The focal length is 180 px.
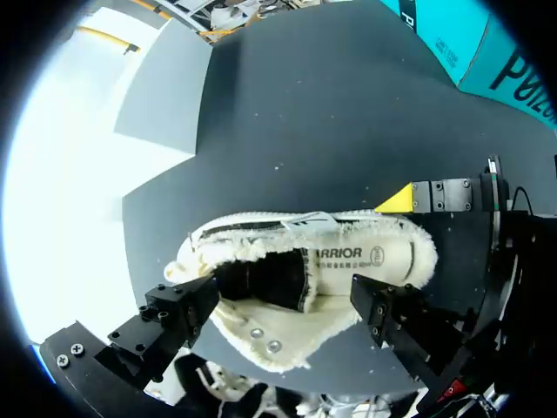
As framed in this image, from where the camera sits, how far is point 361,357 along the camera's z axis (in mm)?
152

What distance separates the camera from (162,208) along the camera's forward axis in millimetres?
285

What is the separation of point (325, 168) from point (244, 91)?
0.549 ft

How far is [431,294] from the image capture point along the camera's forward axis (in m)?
0.128

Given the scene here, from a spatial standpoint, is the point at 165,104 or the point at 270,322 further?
the point at 165,104

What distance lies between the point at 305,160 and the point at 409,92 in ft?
0.497

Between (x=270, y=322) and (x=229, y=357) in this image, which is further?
(x=229, y=357)

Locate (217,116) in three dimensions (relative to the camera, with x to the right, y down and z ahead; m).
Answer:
(-0.099, -0.146, 0.235)

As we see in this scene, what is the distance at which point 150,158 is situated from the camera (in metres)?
0.218

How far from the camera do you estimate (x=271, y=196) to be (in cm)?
19.9

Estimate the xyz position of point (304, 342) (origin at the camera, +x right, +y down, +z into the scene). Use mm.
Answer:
(14, 85, 99)

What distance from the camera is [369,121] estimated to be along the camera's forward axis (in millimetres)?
158

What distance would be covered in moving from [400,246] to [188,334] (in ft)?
0.509

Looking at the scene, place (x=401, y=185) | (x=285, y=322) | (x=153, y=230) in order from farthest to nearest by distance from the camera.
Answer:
(x=153, y=230) → (x=401, y=185) → (x=285, y=322)

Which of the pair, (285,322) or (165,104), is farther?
(165,104)

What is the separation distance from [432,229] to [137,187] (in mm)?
540

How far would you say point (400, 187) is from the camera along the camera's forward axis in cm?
14.8

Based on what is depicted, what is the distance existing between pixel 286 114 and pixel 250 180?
9.0 cm

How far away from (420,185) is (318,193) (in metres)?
0.102

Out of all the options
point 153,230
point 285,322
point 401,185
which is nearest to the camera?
point 285,322

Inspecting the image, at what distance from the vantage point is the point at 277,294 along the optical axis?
0.160 metres

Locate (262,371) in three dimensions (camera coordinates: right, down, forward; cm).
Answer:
(-3.2, 24.1, 20.4)

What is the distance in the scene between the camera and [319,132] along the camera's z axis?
17.9cm
